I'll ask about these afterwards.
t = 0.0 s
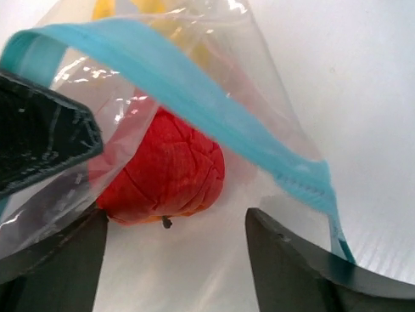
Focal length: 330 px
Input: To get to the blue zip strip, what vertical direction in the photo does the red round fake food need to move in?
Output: Up
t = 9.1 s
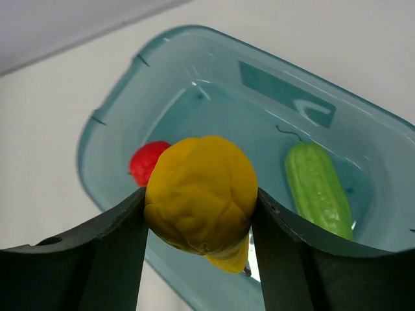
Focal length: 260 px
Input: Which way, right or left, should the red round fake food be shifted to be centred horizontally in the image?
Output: Right
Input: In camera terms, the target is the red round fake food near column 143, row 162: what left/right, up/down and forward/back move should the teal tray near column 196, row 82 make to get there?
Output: 6.2 centimetres to the left, 11.7 centimetres down and 6.5 centimetres back
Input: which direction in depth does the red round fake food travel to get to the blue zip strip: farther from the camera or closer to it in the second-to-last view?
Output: Closer
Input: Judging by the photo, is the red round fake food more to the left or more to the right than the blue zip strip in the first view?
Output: Right
